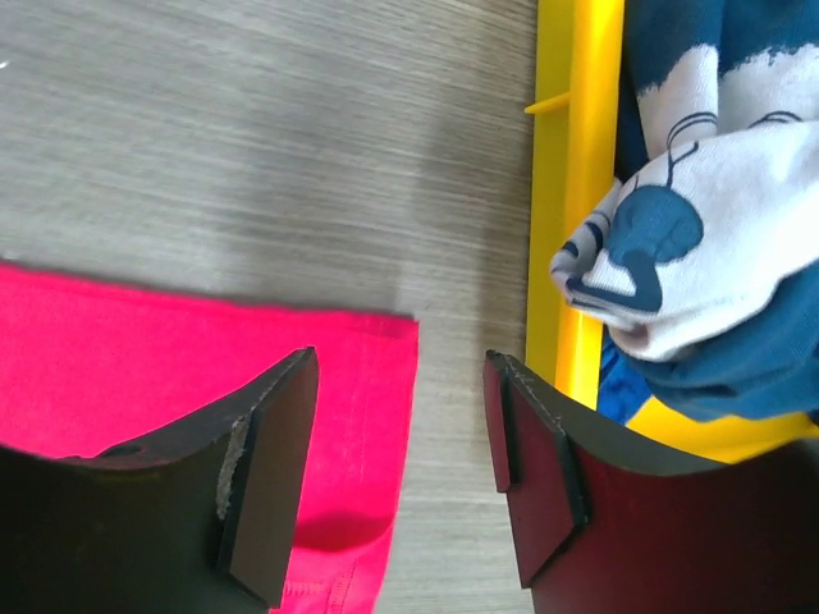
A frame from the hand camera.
Relative to the gripper, the yellow bin at pixel x=579, y=31 is on the right.
Measured against the claw, the pink-red cloth at pixel x=104, y=363 lies left.
The pink-red cloth at pixel x=104, y=363 is at a depth of 19 centimeters.
